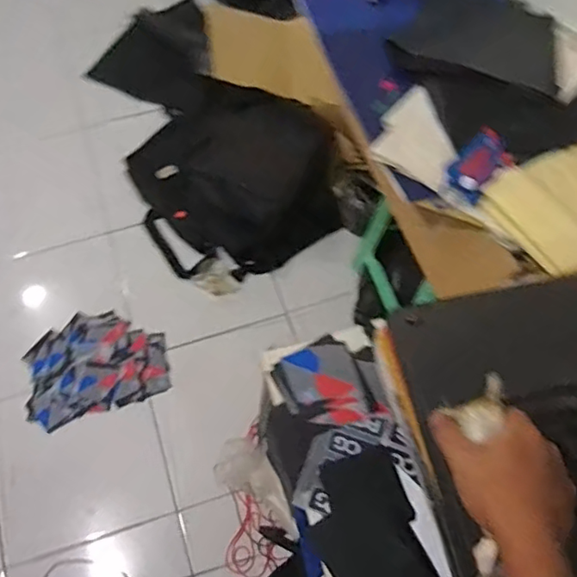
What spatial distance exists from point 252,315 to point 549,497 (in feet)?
3.702

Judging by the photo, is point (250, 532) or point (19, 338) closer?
point (250, 532)

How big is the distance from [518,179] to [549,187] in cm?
5.0

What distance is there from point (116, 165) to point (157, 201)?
174mm

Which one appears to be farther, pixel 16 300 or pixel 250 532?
pixel 16 300

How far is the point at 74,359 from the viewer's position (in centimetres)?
144.8

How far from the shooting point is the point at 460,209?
2.964 feet

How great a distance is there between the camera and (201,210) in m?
1.625

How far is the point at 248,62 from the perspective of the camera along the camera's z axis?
168.4cm

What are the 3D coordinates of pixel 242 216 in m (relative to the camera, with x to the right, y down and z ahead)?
(-0.128, -0.197, 1.607)

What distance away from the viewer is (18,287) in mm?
1521

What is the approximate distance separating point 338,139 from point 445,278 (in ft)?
2.728

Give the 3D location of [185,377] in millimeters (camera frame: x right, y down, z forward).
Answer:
(-258, 224, 1430)

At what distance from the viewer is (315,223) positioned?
1.601 metres

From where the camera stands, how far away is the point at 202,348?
1470mm

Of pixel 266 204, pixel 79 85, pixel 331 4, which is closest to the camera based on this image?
pixel 331 4

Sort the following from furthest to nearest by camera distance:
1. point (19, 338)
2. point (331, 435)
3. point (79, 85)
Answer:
1. point (79, 85)
2. point (19, 338)
3. point (331, 435)

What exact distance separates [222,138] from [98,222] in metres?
0.424

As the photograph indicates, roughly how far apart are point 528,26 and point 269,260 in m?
0.795

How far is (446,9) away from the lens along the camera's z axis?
111.0 centimetres

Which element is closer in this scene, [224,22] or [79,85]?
[224,22]

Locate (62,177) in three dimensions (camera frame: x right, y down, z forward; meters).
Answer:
(-0.658, -0.320, 1.692)

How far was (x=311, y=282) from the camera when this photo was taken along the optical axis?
1.557 m
